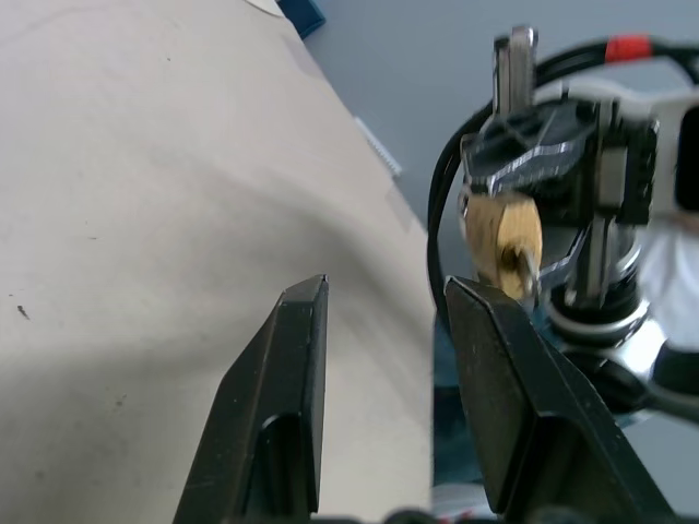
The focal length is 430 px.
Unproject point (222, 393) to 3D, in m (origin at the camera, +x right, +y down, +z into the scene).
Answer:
(-0.021, 0.021, 0.069)

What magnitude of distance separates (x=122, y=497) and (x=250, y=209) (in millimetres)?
155

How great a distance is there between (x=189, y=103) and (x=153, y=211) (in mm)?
99

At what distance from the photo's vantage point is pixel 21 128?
136 millimetres

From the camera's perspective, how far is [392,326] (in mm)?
318

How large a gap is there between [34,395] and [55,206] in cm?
6.0

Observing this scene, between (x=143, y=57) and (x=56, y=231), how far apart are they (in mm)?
137

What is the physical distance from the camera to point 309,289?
10.0 cm

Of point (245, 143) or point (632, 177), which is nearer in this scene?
point (632, 177)

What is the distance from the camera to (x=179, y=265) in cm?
16.3

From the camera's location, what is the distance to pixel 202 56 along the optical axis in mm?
286

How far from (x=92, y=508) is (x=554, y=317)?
0.970 feet

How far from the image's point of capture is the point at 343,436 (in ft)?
0.636

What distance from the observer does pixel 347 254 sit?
315mm

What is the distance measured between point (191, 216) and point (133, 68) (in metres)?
0.087

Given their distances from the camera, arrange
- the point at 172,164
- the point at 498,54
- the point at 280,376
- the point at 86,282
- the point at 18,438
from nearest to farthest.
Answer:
1. the point at 280,376
2. the point at 18,438
3. the point at 86,282
4. the point at 498,54
5. the point at 172,164

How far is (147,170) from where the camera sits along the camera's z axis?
177mm

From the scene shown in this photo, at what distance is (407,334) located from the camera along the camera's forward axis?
1.109ft

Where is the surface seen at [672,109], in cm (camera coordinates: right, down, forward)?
(11.0, -5.3, 14.7)

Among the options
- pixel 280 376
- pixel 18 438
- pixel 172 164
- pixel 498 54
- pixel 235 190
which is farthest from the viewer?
pixel 235 190

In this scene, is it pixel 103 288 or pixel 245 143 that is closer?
pixel 103 288

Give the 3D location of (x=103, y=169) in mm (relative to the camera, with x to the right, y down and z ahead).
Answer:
(-90, -34, 156)

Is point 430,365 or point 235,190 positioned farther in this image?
point 430,365
